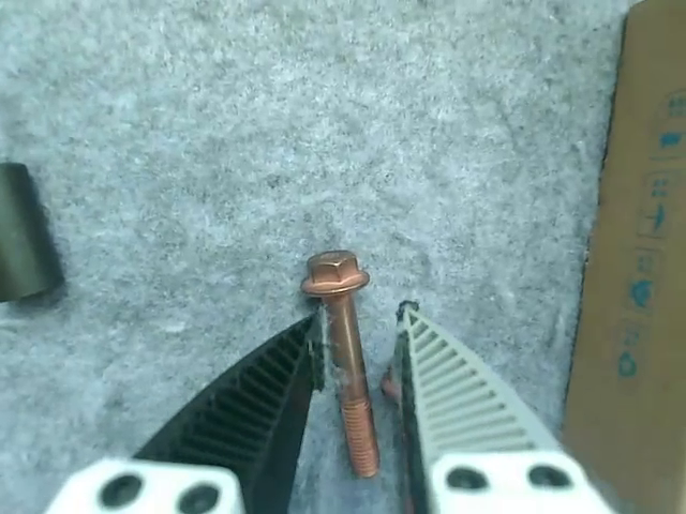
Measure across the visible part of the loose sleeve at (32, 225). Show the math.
True span ~ 3.1 cm
Opposite edges: (32, 179), (32, 296)
Apparent span = 296 - 179 = 117 px
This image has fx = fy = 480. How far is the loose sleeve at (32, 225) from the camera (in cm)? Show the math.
Distance = focal length * true span / apparent span = 480 * 3.1 / 117 = 12.7 cm
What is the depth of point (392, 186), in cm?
15.4
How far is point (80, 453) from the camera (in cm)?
14.4
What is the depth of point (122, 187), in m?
0.140
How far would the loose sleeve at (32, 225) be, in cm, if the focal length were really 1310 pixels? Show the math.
Distance = focal length * true span / apparent span = 1310 * 3.1 / 117 = 34.7 cm
